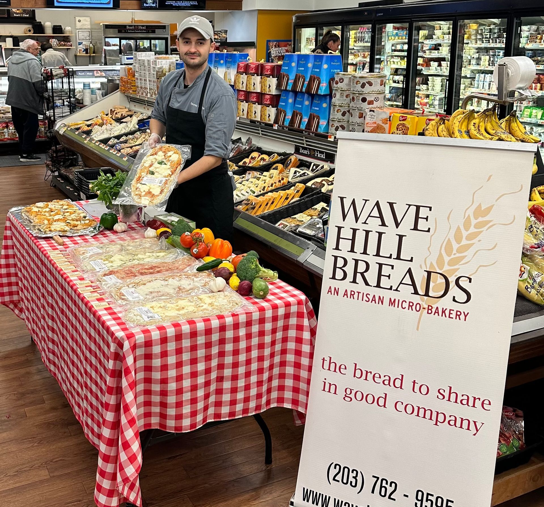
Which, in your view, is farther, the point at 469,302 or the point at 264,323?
the point at 264,323

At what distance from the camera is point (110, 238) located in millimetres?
3246

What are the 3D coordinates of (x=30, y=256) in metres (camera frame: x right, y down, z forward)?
(-1.29, 0.02, 3.22)

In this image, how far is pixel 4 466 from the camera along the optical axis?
2.85 meters

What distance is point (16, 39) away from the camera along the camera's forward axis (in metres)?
11.6

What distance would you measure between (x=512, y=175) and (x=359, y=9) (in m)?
7.38

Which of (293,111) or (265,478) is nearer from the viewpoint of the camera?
(265,478)

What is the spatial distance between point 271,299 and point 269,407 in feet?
1.58

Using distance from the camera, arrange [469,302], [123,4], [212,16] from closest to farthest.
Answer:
[469,302], [123,4], [212,16]

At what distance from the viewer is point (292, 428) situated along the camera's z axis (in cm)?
324

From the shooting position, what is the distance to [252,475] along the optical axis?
9.34ft

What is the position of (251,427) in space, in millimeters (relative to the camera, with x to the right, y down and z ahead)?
(-111, 938, 3238)

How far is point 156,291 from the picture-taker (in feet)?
8.36

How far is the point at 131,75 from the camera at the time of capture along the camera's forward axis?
735cm

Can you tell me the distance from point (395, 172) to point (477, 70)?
6.06 metres

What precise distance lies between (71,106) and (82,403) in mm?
6675

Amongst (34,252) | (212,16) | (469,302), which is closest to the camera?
(469,302)

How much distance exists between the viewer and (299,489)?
82.5 inches

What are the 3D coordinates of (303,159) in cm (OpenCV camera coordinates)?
(24, -71, 455)

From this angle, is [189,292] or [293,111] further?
[293,111]

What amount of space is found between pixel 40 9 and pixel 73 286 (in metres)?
11.7

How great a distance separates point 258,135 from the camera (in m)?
5.04

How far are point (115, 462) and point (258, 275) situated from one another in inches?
37.4
